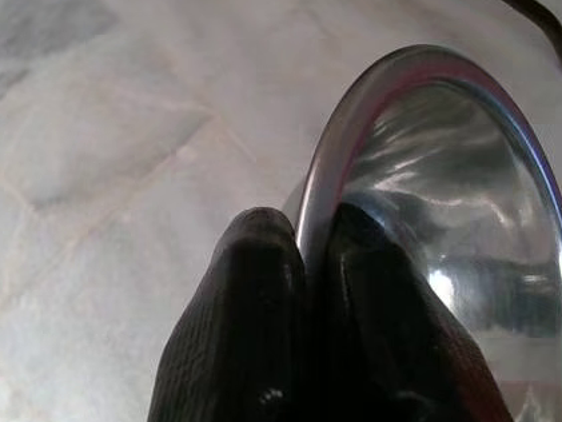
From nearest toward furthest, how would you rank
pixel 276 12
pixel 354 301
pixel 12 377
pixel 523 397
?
pixel 354 301
pixel 523 397
pixel 12 377
pixel 276 12

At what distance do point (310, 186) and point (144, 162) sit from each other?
642mm

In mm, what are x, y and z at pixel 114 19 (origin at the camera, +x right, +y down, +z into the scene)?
(-235, -269, 745)

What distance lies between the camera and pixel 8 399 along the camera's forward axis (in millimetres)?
647

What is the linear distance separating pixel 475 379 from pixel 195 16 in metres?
0.78

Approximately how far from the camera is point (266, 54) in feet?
2.53

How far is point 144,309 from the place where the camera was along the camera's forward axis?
0.68 metres

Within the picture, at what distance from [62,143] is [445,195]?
2.069ft

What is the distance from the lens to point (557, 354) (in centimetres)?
16.7

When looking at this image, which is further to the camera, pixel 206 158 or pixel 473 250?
pixel 206 158

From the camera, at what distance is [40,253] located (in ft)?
2.21

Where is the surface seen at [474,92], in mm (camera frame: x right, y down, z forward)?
(53, -32, 148)

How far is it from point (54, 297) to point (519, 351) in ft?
2.02

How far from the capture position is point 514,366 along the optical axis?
169 mm

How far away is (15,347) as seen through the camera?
655 millimetres

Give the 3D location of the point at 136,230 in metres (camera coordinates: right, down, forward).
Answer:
(-0.184, 0.025, 0.689)

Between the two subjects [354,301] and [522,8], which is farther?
[522,8]

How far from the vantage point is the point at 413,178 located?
157 mm

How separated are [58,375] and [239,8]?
0.55m

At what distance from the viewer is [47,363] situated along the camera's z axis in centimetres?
65.8

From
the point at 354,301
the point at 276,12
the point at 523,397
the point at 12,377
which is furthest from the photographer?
the point at 276,12

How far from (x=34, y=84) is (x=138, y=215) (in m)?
0.23

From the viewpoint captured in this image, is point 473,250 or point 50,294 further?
point 50,294
